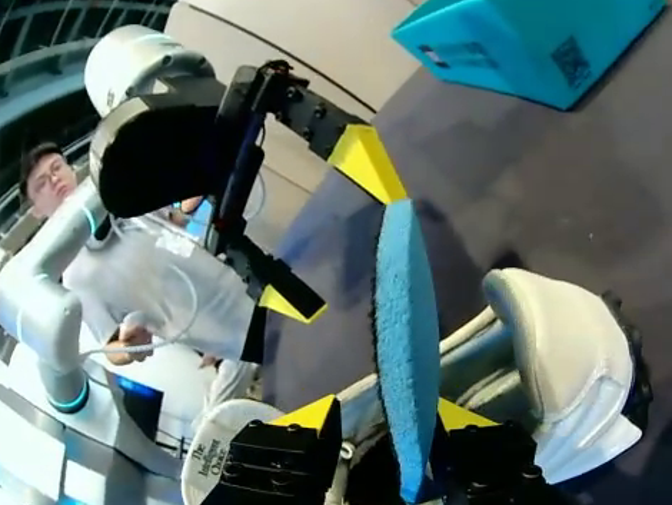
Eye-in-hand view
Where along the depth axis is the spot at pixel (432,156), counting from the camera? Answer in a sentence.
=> In this image, the depth of the spot at pixel (432,156) is roughly 39 cm.
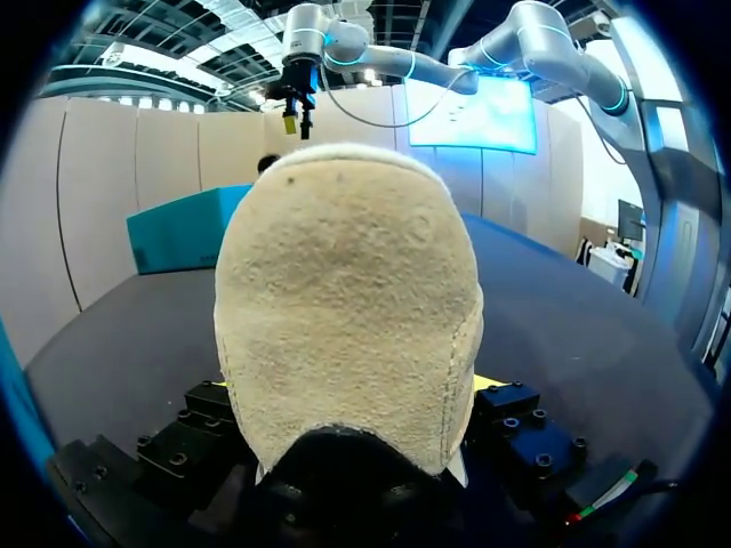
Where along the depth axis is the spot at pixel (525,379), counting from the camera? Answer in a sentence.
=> In this image, the depth of the spot at pixel (525,379) is roughly 13 cm.
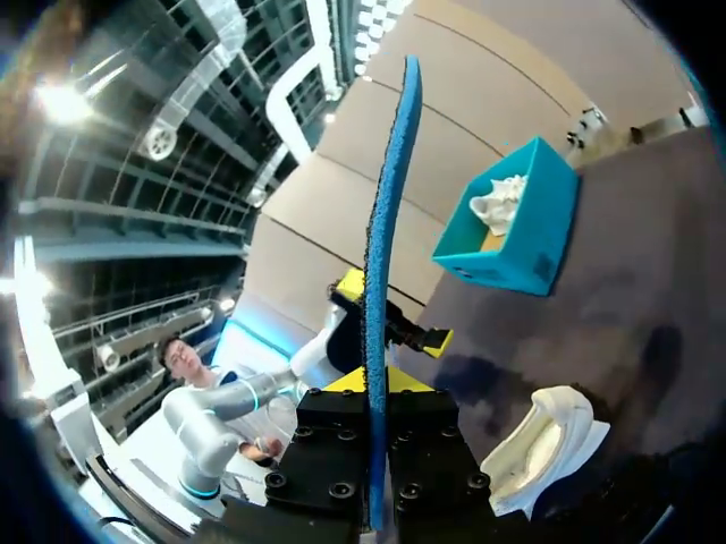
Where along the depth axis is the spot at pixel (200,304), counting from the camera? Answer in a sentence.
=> In this image, the depth of the spot at pixel (200,304) is roughly 563 cm.
